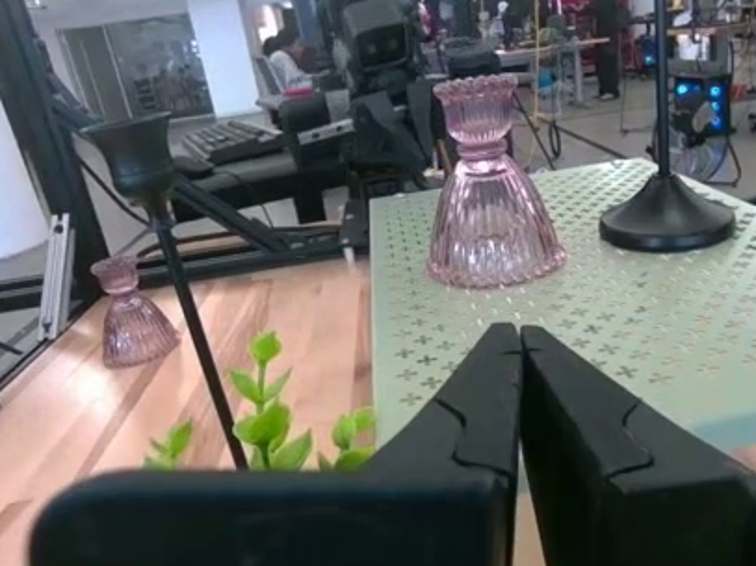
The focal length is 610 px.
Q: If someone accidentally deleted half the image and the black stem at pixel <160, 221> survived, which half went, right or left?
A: right
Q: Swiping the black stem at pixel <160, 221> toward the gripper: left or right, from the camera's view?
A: right
